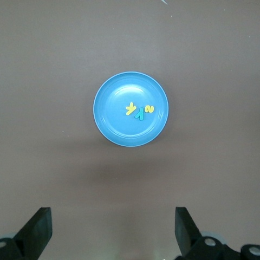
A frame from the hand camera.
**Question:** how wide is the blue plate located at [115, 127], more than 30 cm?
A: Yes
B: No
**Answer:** B: No

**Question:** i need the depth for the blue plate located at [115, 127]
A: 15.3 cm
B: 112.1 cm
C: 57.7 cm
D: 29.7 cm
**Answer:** C: 57.7 cm

